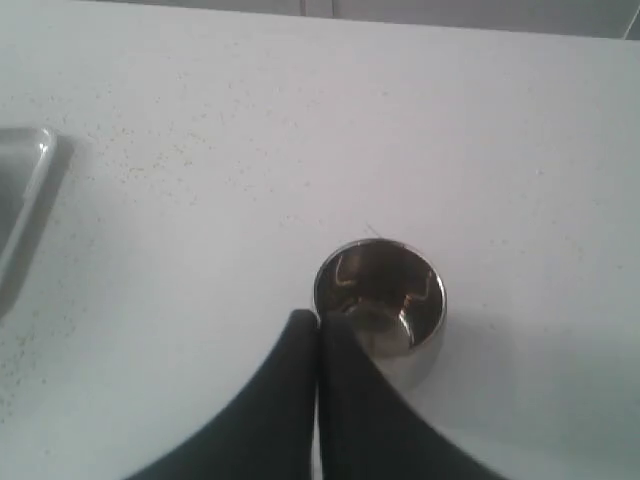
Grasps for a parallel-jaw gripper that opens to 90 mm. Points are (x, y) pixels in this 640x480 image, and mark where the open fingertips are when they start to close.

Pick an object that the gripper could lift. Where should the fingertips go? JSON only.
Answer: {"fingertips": [[302, 308], [453, 333]]}

